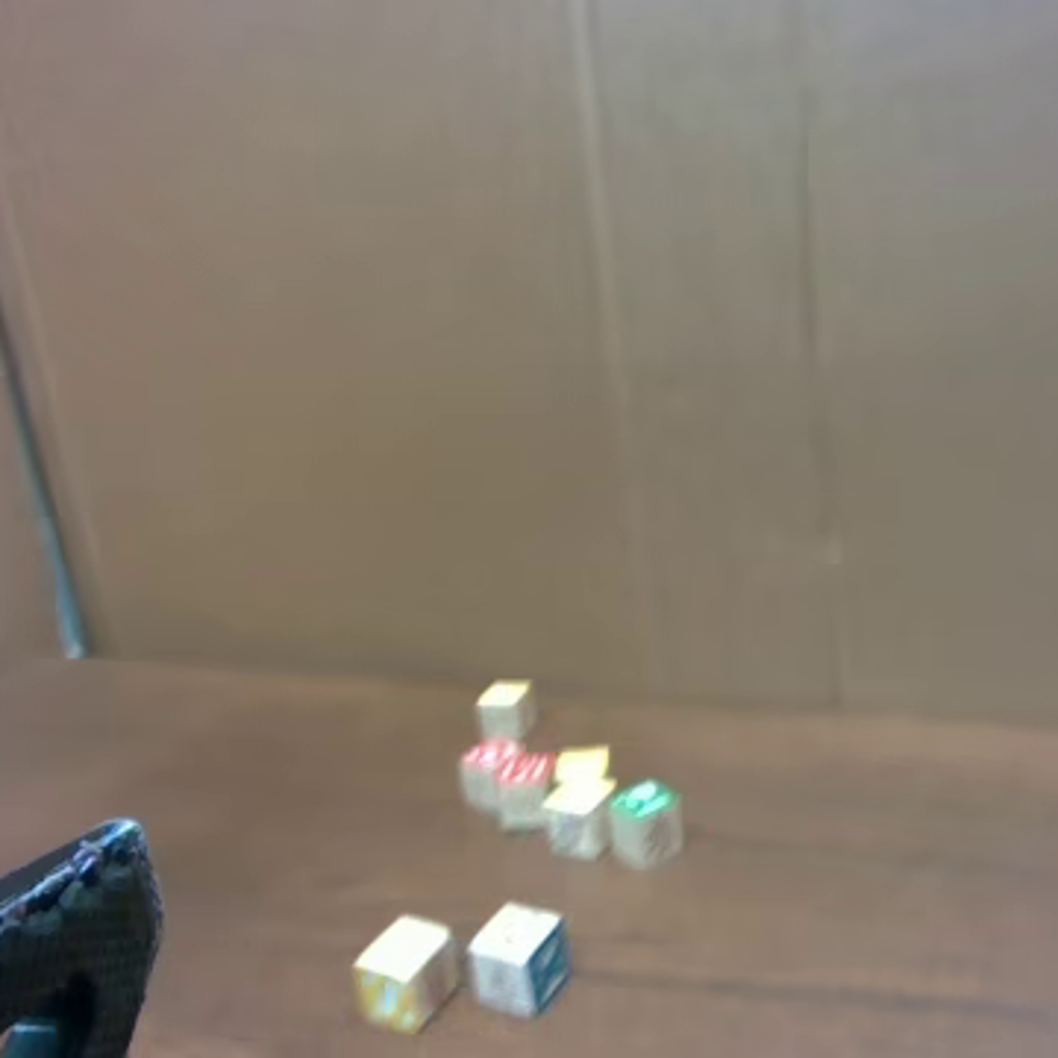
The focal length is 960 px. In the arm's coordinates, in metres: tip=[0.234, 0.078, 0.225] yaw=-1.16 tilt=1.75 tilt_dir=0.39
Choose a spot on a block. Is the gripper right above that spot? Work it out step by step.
Block: pixel (518, 950)
Where the gripper would land: below the image
Gap right in the image ≈ -0.070 m
Gap up in the image ≈ 0.267 m
Image right, in the arm's axes = (cos(yaw), sin(yaw)) = (cos(-1.16), sin(-1.16)) = (0.399, -0.917)
Image up, in the arm's axes = (-sin(yaw), cos(yaw)) = (0.917, 0.399)
Move = gap right · image right + gap up · image up = -0.070 · (0.399, -0.917) + 0.267 · (0.917, 0.399) = (0.217, 0.171) m
Target = tip + move = (0.234, 0.078) + (0.217, 0.171) = (0.451, 0.249) m
Length of the move = √(0.217² + 0.171²) = 0.276 m
Lined up (within 0.02 m)? 0.276 ≥ 0.02, so no
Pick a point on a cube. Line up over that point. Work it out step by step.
Cube: pixel (642, 812)
Where the gripper would land: below the image
Gap right in the image ≈ -0.015 m
Gap up in the image ≈ 0.369 m
Image right, in the arm's axes = (cos(yaw), sin(yaw)) = (cos(-1.16), sin(-1.16)) = (0.399, -0.917)
Image up, in the arm's axes = (-sin(yaw), cos(yaw)) = (0.917, 0.399)
Move = gap right · image right + gap up · image up = -0.015 · (0.399, -0.917) + 0.369 · (0.917, 0.399) = (0.332, 0.161) m
Target = tip + move = (0.234, 0.078) + (0.332, 0.161) = (0.566, 0.239) m
Length of the move = √(0.332² + 0.161²) = 0.369 m
Lined up before moving (within 0.02 m)? 0.369 ≥ 0.02, so no
